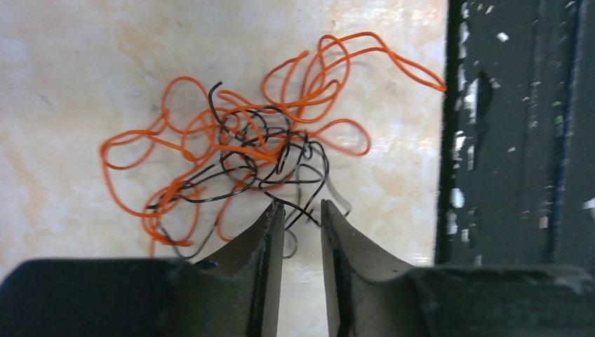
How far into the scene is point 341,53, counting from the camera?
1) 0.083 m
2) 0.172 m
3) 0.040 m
2
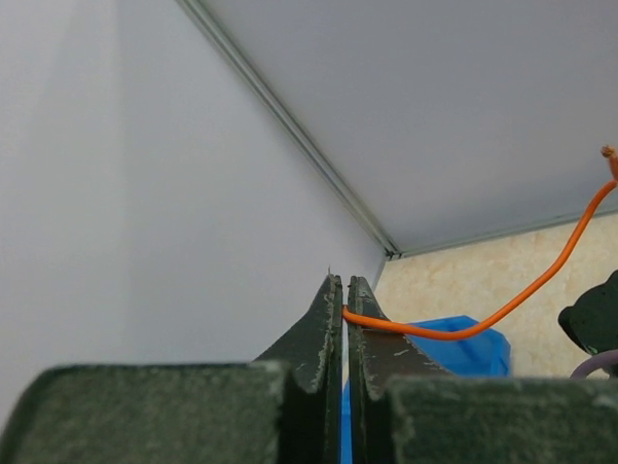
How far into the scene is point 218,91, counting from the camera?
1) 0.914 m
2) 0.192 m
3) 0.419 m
1
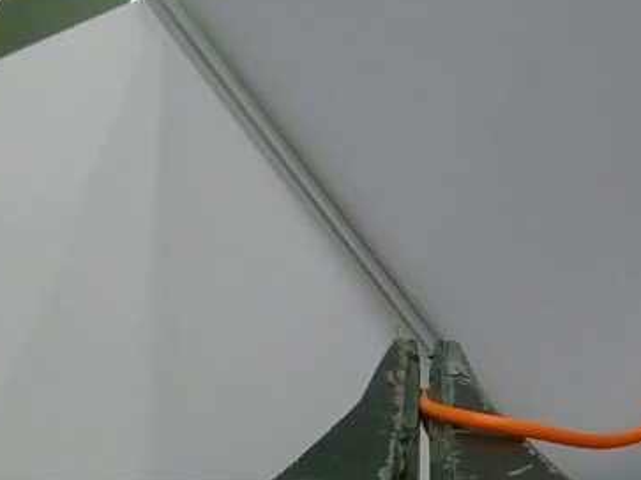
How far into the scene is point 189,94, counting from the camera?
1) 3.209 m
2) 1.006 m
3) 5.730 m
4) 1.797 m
2
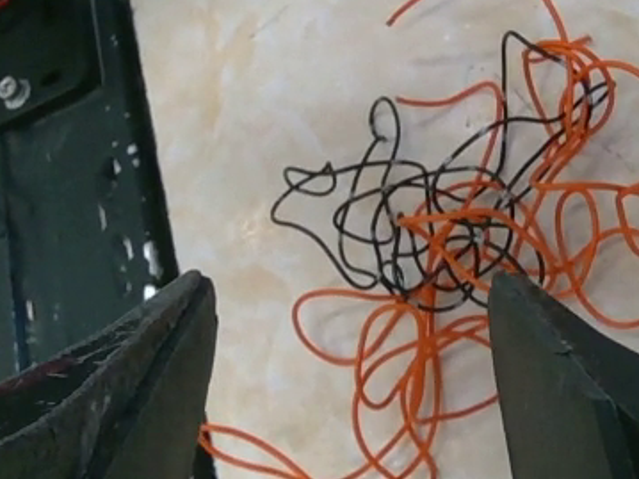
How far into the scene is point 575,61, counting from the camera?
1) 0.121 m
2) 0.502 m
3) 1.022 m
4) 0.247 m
4
